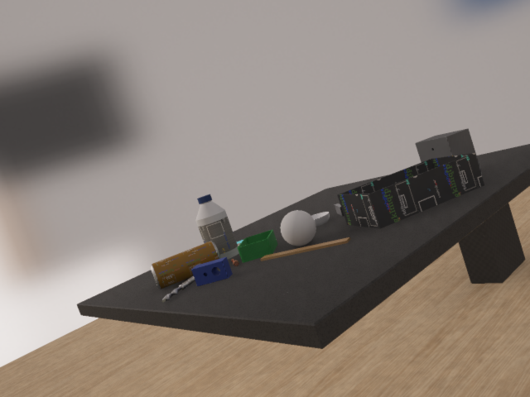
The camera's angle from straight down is 85°.
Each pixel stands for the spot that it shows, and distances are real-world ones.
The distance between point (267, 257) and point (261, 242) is 1.8 in.
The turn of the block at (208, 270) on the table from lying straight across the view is 15°.
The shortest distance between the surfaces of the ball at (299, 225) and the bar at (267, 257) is 0.5 in.
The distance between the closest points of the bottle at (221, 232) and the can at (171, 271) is 0.5 in.
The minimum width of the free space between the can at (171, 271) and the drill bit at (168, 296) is 1.1 in.
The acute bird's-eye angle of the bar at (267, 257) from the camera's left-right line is 29°.
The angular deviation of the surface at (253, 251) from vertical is 0°.
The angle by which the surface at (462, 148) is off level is 90°.
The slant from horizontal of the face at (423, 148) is 90°.
